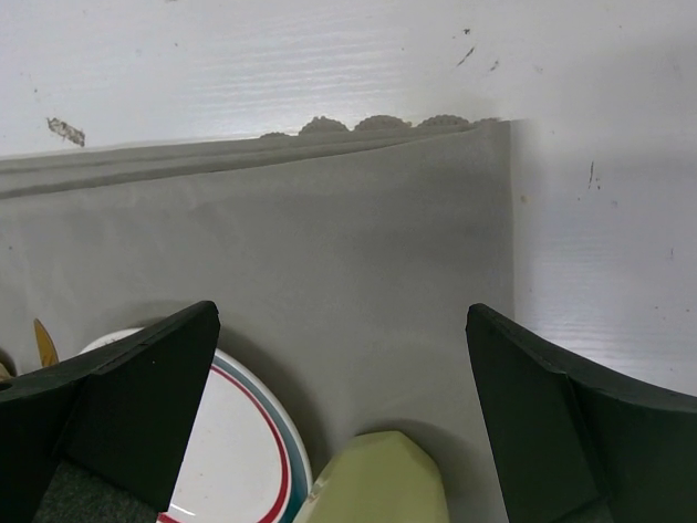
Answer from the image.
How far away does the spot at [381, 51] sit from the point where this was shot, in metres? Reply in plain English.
Approximately 0.221 meters.
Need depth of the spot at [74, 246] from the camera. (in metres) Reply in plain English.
It's about 0.296 meters away.
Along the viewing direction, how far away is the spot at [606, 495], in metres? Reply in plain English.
It's 0.065 meters away.
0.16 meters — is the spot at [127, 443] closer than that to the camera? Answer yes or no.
Yes
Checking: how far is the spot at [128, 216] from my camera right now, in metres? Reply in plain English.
0.272 meters.
